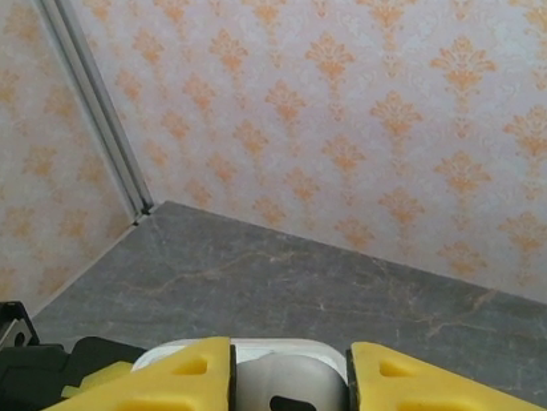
range to the white earbud seen at (290, 395) from gripper tips (cm)	0.9
